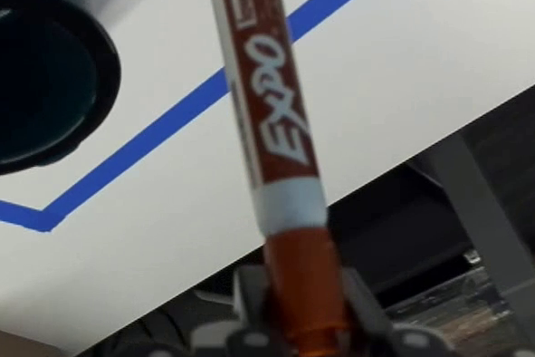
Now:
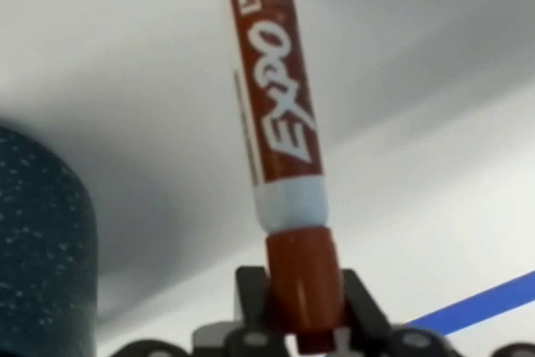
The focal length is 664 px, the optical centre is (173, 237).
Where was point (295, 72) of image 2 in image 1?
moved
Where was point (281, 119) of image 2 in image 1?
moved
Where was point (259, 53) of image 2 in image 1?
moved
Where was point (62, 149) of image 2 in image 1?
out of view
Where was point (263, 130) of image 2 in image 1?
moved
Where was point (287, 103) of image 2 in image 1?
moved
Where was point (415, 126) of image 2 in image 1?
out of view
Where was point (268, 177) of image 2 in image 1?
moved
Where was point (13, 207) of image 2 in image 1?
out of view
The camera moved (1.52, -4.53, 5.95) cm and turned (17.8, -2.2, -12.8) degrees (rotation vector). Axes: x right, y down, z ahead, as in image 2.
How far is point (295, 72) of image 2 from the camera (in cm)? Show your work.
Match in image 1: it moved, so can't triangulate
Estimated depth ≈ 15.6 cm
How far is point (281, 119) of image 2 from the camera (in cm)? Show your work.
Match in image 1: it moved, so can't triangulate
Estimated depth ≈ 15.4 cm
